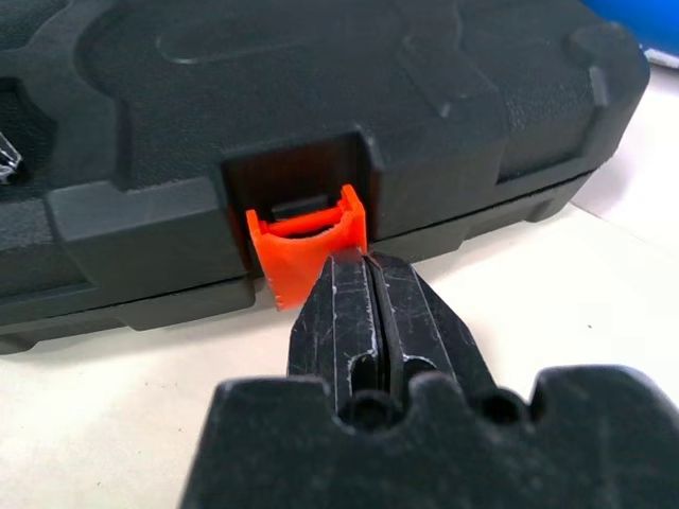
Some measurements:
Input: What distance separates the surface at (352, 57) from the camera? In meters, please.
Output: Close to 0.123m.
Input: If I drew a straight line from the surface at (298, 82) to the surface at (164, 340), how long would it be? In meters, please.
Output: ~0.091m
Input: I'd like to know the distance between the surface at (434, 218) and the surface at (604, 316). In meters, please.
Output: Somewhere around 0.071m.
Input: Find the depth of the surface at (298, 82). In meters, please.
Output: It's 0.117m away.
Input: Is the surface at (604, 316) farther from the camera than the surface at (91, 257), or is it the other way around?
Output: The more distant is the surface at (604, 316).
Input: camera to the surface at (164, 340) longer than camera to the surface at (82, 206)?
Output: yep
